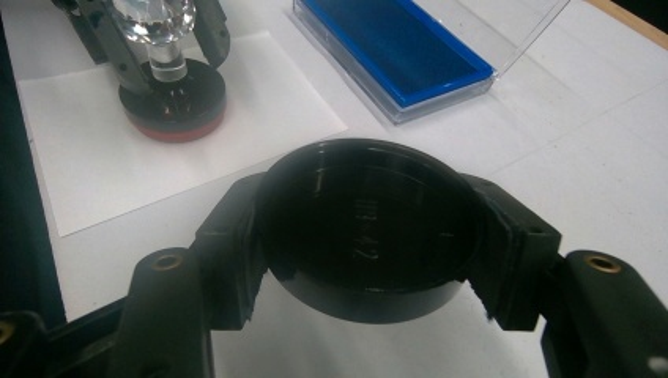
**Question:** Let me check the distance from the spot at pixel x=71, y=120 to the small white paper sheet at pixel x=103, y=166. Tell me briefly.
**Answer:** Estimated: 3.8 centimetres.

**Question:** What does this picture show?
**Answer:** A gripper holds a round black piece above a white table, while a second gripper holds a clear-handled object beside a blue pad in a clear case.

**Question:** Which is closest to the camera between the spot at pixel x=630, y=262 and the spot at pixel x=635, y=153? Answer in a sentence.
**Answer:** The nearer one is the spot at pixel x=630, y=262.

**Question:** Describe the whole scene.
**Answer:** In the foreground, two dark gripper jaws hold a round, shiny black piece with faint raised markings on it. Behind it, another dark gripper holds an object with a clear faceted handle and a round black base with a red underside, over a white sheet of paper. A blue pad in an open clear plastic case lies nearby on the white table.

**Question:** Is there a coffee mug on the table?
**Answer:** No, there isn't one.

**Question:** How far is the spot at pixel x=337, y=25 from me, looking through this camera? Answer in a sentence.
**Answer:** It's about 23.8 centimetres away.

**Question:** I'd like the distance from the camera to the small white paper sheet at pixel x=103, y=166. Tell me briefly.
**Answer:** Roughly 16.7 centimetres from the viewpoint.

